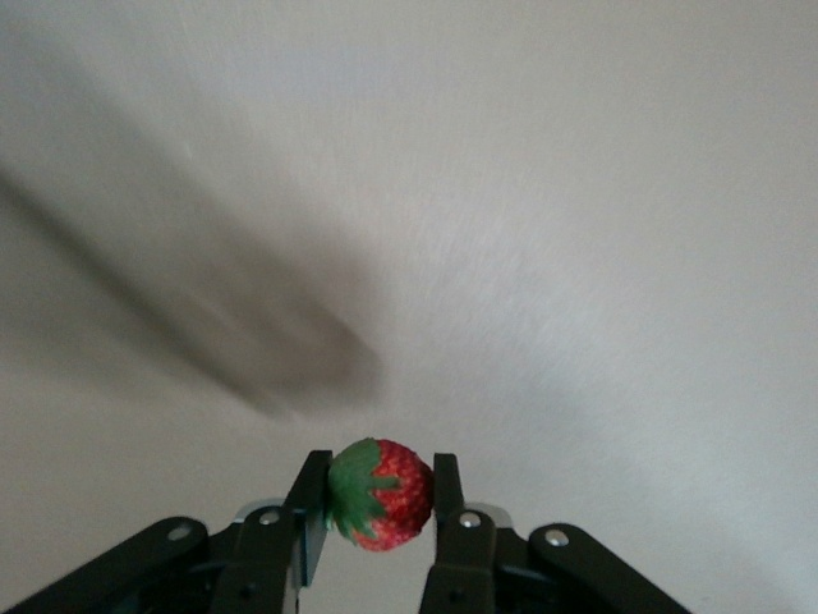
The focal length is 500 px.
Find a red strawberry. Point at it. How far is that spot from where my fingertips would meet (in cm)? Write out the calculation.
Where the fingertips would meet: at (381, 499), depth ≈ 16.4 cm
Red strawberry: at (378, 508), depth ≈ 13.1 cm
Forward = object depth − fingertip depth = 13.1 − 16.4 = -3.3 cm
Right of the fingertips ≈ 0.1 cm
Down from the fingertips ≈ -1.0 cm
Straight-line distance = √(forward² + right² + down²) = √((-3.3)² + 0.1² + (-1.0)²) = 3.4 cm
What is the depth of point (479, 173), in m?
0.169
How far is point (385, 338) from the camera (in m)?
0.184
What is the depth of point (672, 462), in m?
0.238
